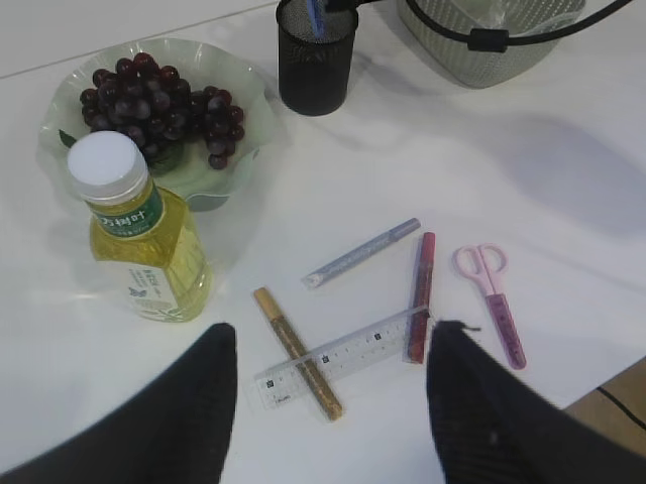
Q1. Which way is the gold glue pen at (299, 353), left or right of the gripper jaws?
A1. left

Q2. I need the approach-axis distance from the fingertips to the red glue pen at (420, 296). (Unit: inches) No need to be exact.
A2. 12

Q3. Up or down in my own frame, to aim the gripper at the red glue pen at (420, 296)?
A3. down

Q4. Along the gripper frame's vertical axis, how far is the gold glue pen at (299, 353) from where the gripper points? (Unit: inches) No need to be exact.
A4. 7 down

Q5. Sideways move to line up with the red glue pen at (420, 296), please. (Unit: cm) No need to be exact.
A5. 9 to the right

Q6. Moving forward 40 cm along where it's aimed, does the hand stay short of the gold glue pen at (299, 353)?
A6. no

